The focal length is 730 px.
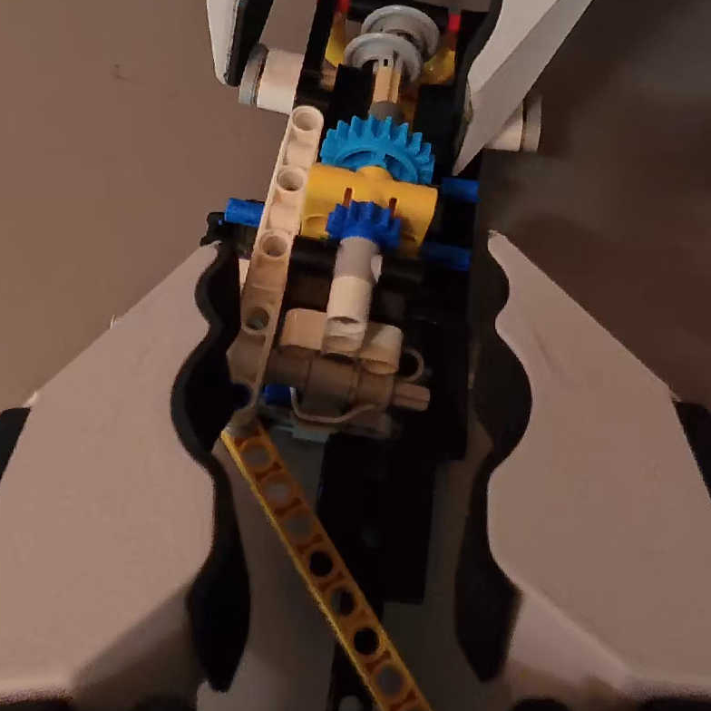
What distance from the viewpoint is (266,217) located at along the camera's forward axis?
5.76 inches

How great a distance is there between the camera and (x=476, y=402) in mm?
120

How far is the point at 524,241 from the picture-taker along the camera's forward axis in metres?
0.197

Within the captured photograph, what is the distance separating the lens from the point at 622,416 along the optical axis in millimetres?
93

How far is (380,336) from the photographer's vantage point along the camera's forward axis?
0.450ft
